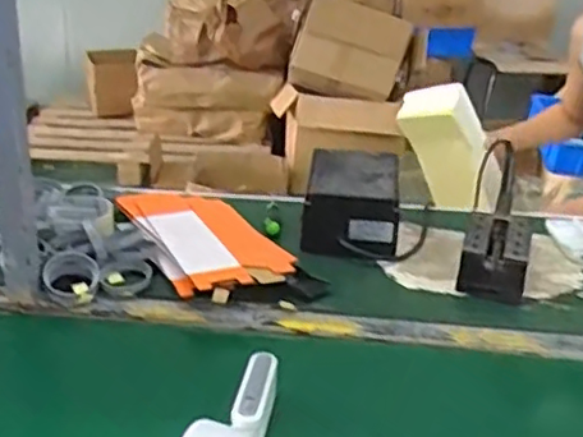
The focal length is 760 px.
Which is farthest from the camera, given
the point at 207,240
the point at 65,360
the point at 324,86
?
the point at 324,86

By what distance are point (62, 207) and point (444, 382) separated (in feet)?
2.419

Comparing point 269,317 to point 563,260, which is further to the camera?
point 563,260

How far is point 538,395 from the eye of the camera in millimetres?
1345

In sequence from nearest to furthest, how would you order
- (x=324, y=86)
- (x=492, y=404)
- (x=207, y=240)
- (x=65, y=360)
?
(x=65, y=360)
(x=207, y=240)
(x=492, y=404)
(x=324, y=86)

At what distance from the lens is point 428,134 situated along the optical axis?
52.62 inches

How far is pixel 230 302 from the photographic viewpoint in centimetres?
81.8

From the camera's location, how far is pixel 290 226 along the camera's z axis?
996 mm

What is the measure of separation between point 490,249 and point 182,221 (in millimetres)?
364

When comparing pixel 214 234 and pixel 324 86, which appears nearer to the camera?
pixel 214 234

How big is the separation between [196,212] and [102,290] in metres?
0.200

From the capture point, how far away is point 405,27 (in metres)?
2.775

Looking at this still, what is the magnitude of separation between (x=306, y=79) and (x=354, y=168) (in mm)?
1924

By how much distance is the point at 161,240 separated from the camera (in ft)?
2.961

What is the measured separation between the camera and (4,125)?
719 mm

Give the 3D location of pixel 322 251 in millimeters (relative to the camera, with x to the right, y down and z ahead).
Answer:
(37, 39, 934)

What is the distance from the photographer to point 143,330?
78.7cm

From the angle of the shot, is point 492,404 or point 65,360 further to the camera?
point 492,404

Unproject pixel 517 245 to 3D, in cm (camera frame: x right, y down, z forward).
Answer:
(23.9, 2.9, 85.3)

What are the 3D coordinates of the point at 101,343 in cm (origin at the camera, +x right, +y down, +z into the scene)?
(-20.1, 13.2, 79.5)

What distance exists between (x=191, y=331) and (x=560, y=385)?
795mm

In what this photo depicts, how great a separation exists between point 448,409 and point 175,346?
68.4 centimetres

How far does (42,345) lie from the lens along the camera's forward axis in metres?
0.793
